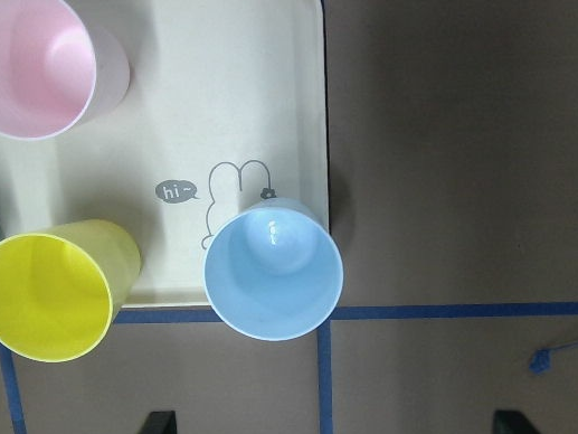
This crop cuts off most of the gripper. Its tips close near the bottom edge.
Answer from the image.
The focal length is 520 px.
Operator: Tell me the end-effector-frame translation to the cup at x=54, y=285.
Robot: The move that takes the tool tip to the cup at x=54, y=285, in its own frame, is 0.173 m left, 0.004 m up and 0.176 m forward.
